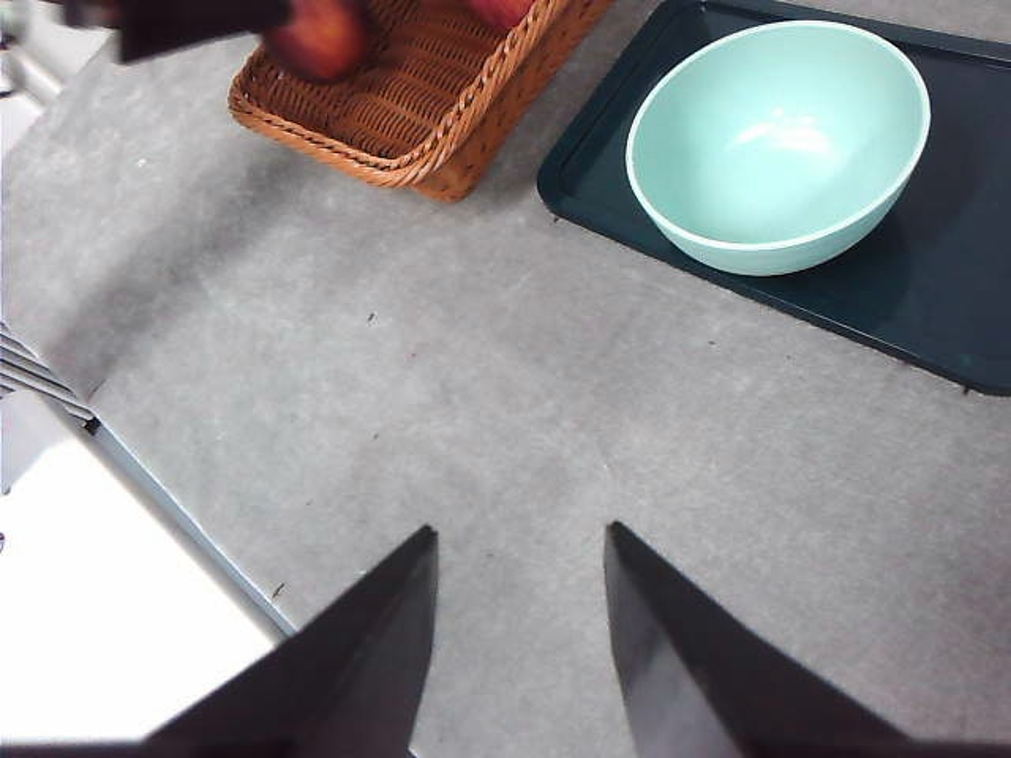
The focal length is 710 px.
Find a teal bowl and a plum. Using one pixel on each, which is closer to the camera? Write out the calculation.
Teal bowl: pixel (777, 142), depth ≈ 35.5 cm
Plum: pixel (319, 35), depth ≈ 40.4 cm
Depths: 35.5 < 40.4
Answer: teal bowl
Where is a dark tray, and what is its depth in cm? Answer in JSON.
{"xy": [948, 302], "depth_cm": 30.0}
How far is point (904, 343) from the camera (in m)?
0.299
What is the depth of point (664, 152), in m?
0.340
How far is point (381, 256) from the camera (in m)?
0.434
